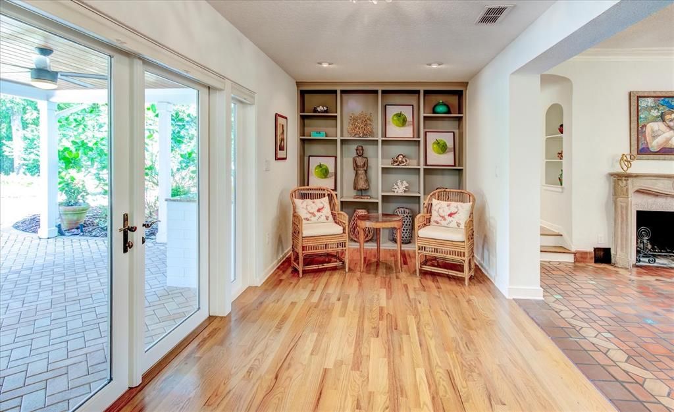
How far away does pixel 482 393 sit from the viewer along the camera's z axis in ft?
6.58

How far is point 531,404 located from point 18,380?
2.40m

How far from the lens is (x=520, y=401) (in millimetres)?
1943

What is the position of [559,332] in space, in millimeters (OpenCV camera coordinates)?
(1699, 966, 2779)

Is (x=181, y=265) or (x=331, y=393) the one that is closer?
(x=331, y=393)

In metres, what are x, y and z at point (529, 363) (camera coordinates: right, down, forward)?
(1.23, 1.01, 2.33)

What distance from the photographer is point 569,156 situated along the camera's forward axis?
486 cm

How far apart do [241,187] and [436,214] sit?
2.37 m

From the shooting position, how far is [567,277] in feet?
13.9

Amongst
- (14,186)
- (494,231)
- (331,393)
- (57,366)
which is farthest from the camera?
(494,231)

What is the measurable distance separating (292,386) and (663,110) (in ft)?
18.3

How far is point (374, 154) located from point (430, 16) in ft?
10.1

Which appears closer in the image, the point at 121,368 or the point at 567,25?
the point at 121,368

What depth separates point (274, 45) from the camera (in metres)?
3.68

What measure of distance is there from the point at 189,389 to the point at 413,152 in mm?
4690

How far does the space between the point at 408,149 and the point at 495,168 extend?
1969mm

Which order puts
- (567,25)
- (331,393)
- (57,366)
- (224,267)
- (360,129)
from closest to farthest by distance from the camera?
(57,366)
(331,393)
(567,25)
(224,267)
(360,129)

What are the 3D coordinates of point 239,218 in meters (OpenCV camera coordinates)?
(-0.98, 0.12, 3.67)

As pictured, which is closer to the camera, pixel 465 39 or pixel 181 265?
pixel 181 265

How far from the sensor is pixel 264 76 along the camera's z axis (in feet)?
13.1

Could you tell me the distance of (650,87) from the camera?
4.69 metres

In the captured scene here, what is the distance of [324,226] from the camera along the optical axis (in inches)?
174

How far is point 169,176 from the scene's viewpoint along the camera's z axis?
251cm
